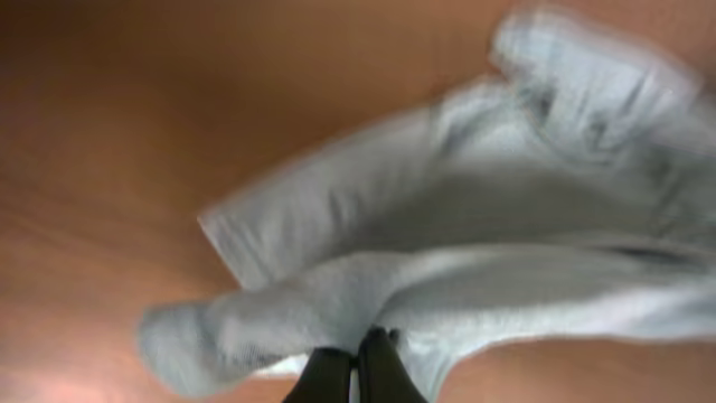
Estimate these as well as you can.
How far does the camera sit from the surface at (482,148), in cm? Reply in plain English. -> Along the camera's viewing axis, the surface at (482,148) is 30.8 cm out.
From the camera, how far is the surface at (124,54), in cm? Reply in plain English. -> The surface at (124,54) lies at roughly 31.3 cm from the camera.
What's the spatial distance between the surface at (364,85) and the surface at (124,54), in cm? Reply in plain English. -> The actual distance between the surface at (364,85) and the surface at (124,54) is close to 21.1 cm.
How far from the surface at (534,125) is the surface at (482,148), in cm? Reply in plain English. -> The surface at (534,125) lies at a distance from the surface at (482,148) of about 4.9 cm.
